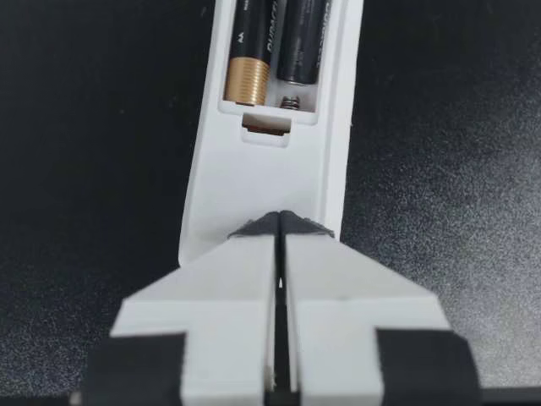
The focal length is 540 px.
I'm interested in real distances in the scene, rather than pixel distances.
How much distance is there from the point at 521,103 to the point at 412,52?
0.049 meters

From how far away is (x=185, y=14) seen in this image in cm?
21.2

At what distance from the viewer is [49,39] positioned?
0.209m

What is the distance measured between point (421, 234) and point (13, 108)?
0.165 metres

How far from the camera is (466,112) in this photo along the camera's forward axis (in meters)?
0.216

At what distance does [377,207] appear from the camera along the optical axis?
8.30 inches

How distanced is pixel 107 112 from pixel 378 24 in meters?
0.112

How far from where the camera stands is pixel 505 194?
214 millimetres

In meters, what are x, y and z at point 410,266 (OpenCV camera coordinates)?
(0.048, 0.026, 0.209)

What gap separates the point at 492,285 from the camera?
8.29 inches

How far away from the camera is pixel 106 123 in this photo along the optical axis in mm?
207

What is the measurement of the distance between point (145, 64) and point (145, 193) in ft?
0.165

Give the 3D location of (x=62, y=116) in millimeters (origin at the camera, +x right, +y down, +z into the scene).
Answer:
(-86, -32, 206)

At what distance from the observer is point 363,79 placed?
215mm

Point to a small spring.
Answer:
(289, 103)
